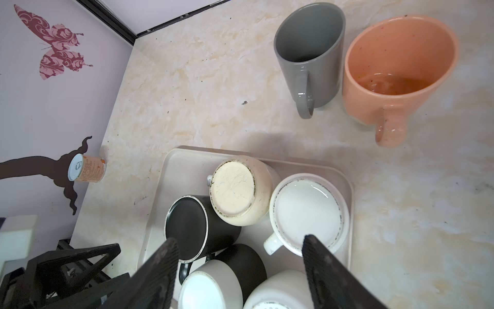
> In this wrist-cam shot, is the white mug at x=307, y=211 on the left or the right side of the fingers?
Right.
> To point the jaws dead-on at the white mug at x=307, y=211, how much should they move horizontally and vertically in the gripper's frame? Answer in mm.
75 millimetres right, then 54 millimetres down.
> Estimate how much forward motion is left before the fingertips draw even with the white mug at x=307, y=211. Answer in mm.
74 millimetres.
